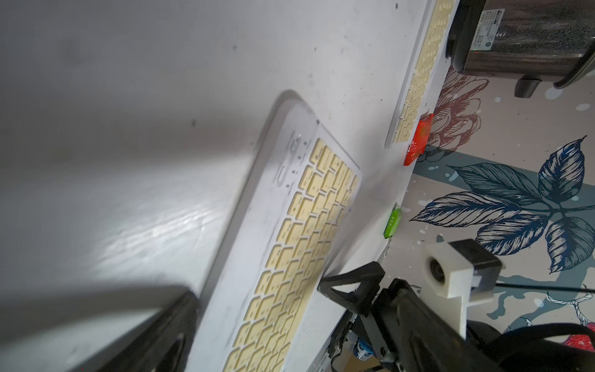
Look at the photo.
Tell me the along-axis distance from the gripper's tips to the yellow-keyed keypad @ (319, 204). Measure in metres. 0.077 metres along the approach axis.
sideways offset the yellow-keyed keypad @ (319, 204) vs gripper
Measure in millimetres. Looks like 18 millimetres to the right.
